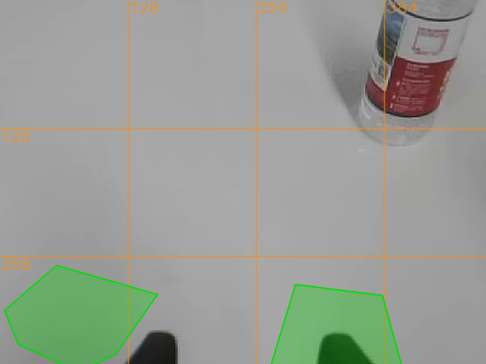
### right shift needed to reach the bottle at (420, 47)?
yes

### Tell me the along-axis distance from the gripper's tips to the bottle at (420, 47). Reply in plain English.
Only counting the approach direction, the bottle at (420, 47) is forward of the fingertip plane by 32.6 cm.

